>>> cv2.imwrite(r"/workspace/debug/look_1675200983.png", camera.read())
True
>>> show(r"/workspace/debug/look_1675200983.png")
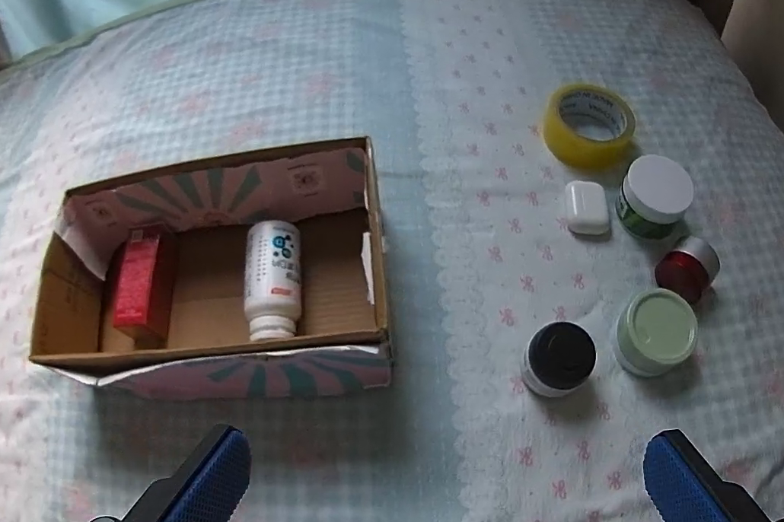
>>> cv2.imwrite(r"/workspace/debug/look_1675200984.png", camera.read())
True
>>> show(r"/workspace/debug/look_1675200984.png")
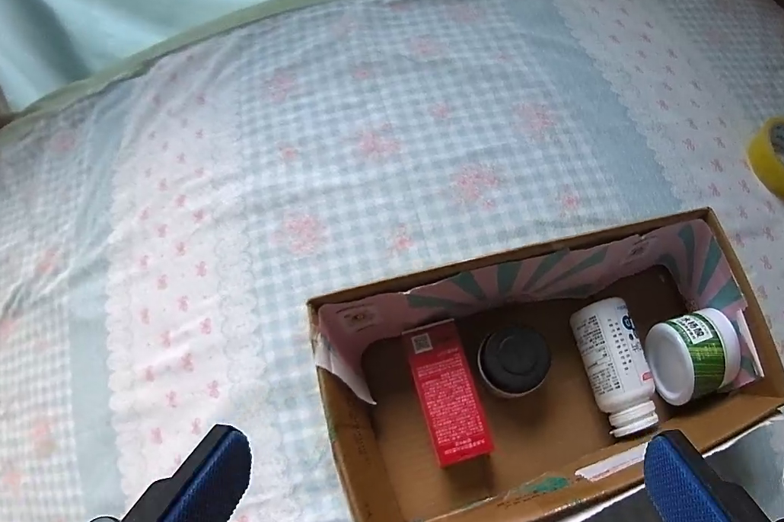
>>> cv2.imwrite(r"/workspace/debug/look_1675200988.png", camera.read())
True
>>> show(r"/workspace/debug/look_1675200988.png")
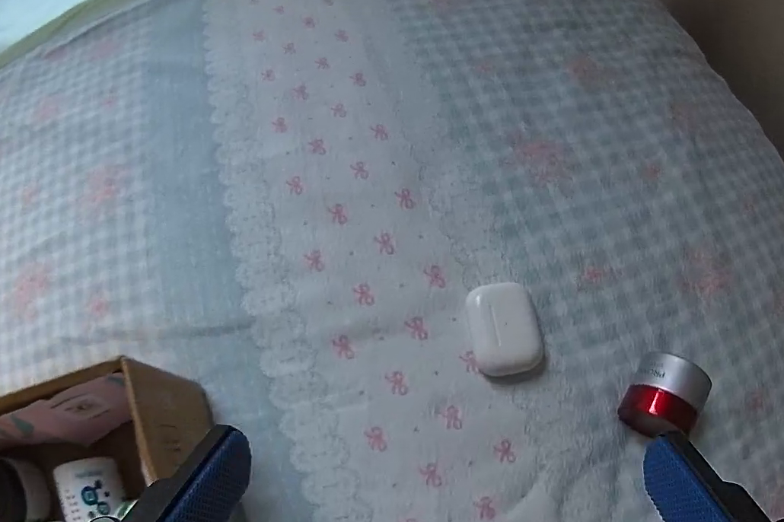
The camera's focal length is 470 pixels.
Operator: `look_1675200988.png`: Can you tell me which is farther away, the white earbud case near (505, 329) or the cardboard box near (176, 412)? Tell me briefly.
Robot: The white earbud case is further away.
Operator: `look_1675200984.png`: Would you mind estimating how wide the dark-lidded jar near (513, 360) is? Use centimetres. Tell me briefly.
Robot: Around 5.5 cm across.
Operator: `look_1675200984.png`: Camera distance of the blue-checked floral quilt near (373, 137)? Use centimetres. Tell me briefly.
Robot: It's about 46.1 cm away.
